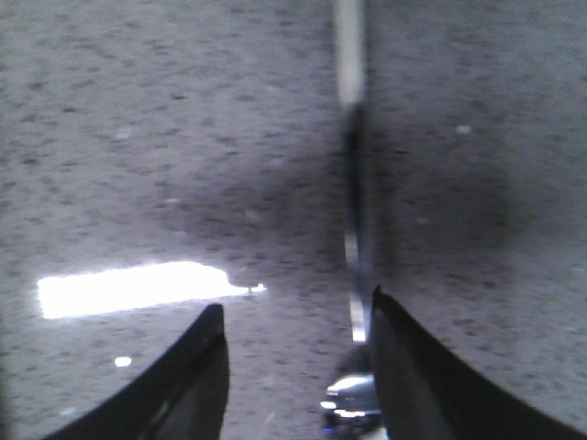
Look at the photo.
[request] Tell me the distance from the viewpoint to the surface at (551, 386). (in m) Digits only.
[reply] 0.187
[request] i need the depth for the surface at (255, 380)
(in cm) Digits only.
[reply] 18.5
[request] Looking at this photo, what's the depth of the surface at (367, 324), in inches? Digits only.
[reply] 7.2
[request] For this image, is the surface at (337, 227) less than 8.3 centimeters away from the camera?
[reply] no
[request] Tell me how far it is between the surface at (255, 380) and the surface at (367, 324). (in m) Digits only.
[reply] 0.051
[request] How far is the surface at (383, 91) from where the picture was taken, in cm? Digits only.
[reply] 17.1
